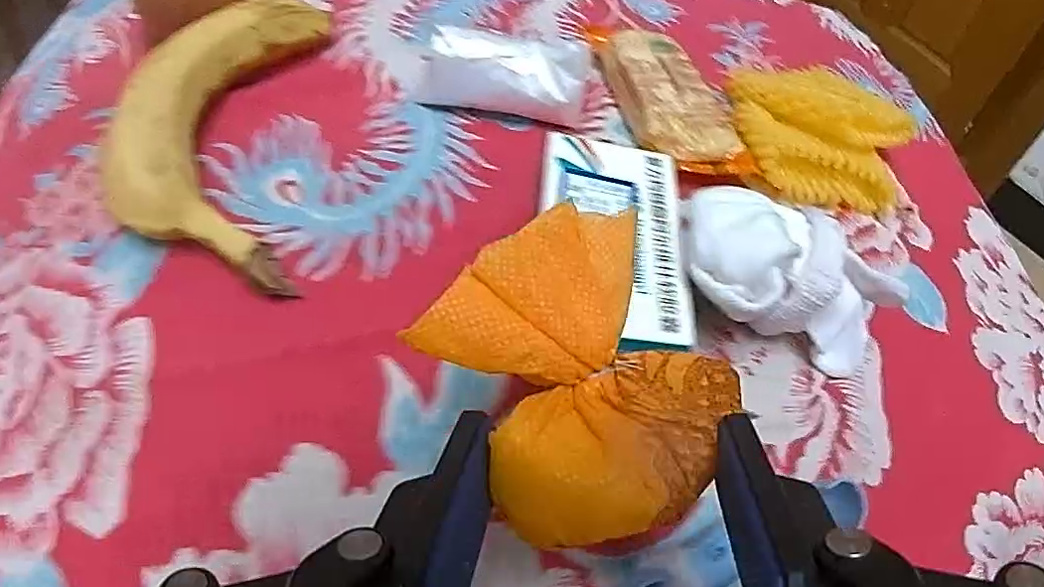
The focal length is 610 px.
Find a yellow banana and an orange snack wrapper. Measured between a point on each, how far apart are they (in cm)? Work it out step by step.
Yellow banana: at (146, 159), depth ≈ 15.9 cm
Orange snack wrapper: at (609, 455), depth ≈ 10.9 cm
Difference in the image plane ≈ 17.2 cm
Depth difference = 15.9 - 10.9 = 5.0 cm
Total distance = √(difference in the image plane² + depth difference²) = √(17.2² + 5.0²) = 17.9 cm
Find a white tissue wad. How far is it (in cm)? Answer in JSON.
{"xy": [466, 70], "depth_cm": 23.6}
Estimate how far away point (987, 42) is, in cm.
129.0
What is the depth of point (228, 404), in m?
0.150
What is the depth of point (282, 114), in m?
0.225
